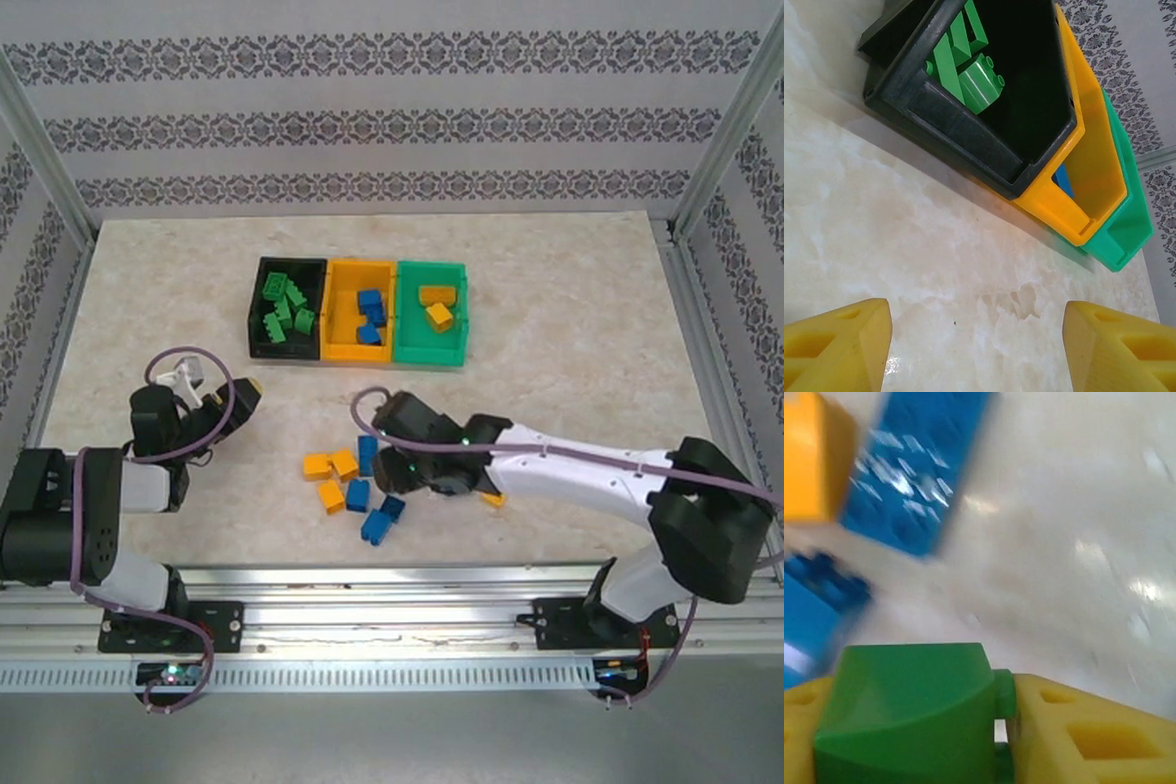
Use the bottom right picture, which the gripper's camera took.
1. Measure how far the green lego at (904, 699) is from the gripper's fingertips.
0.018 m.
